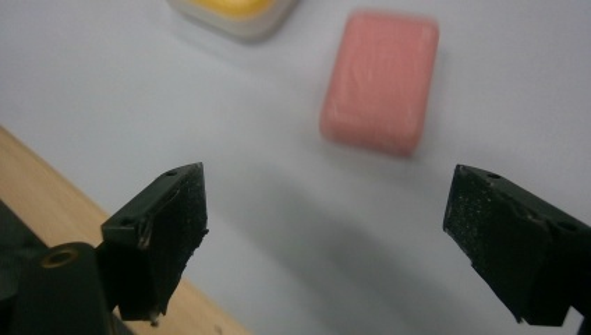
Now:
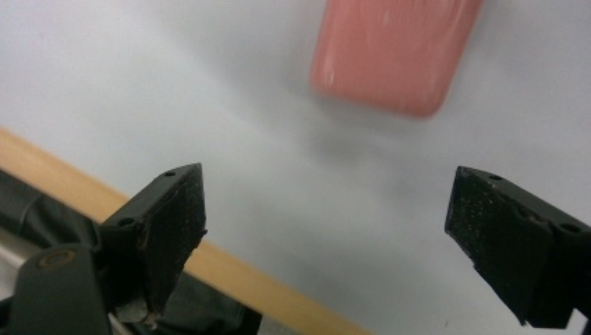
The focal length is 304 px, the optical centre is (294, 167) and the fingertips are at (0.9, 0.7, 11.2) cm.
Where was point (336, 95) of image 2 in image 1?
[339, 128]
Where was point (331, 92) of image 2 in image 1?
[335, 126]
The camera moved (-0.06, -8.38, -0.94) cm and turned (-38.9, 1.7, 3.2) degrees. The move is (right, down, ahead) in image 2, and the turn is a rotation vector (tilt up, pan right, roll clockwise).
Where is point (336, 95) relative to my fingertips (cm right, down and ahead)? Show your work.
Same point in image 1: (339, 128)
Lens distortion: small
Without the rotation = (339, 128) rotated by (38.9, -1.7, -3.2) degrees = (336, -153)
Parallax in y = -153 - 95 = -248 px
Pixels from centre = -153 - 167 = -320 px
Depth = (focal length * move down - pixels from centre * move ahead) / parallax = (304 * (-8.38) - (-320) * (-0.94)) / (-248) = (-2547.52 - 300.8) / (-248) = -2848.32 / (-248) = 11.5 cm
Right of the camera = (x - centre x) * depth / focal length = (336 - 294) * 11.5 / 304 = 1.6 cm
Down from the camera = (y - centre y) * depth / focal length = (95 - 167) * 11.5 / 304 = -2.7 cm
Offset = (right, down, depth) - fingertips = (1.6, -2.7, 11.5) - (0.9, 0.7, 11.2) = (0.7, -3.4, 0.3) cm
If I closed now, would that point be between the fingertips? no
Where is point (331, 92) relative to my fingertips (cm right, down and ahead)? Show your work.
Same point in image 1: (335, 126)
Lens distortion: small
Without the rotation = (335, 126) rotated by (38.9, -1.7, -3.2) degrees = (330, -157)
Parallax in y = -157 - 92 = -249 px
Pixels from centre = -157 - 167 = -324 px
Depth = (focal length * move down - pixels from centre * move ahead) / parallax = (304 * (-8.38) - (-324) * (-0.94)) / (-249) = (-2547.52 - 304.56) / (-249) = -2852.08 / (-249) = 11.5 cm
Right of the camera = (x - centre x) * depth / focal length = (331 - 294) * 11.5 / 304 = 1.4 cm
Down from the camera = (y - centre y) * depth / focal length = (92 - 167) * 11.5 / 304 = -2.8 cm
Offset = (right, down, depth) - fingertips = (1.4, -2.8, 11.5) - (0.9, 0.7, 11.2) = (0.5, -3.5, 0.3) cm
If I closed now, would that point be between the fingertips? no
